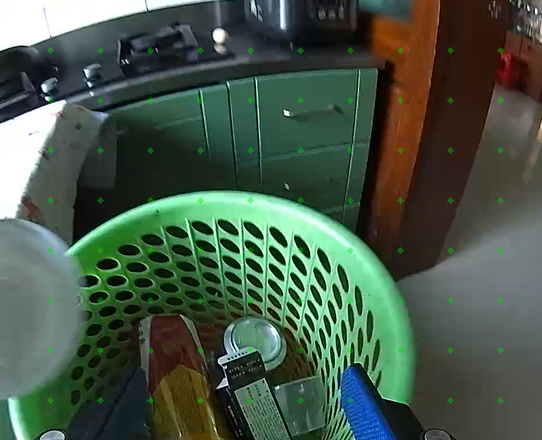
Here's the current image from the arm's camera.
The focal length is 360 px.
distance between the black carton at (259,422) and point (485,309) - 120.9 centimeters
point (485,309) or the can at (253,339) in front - the can at (253,339)
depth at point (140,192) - 78.5 centimeters
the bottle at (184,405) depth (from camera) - 24.7 centimeters
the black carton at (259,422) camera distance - 25.9 centimeters
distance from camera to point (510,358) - 97.0 centimeters
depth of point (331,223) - 27.4 centimeters
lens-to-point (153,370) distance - 26.4 centimeters
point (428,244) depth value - 114.3 centimeters
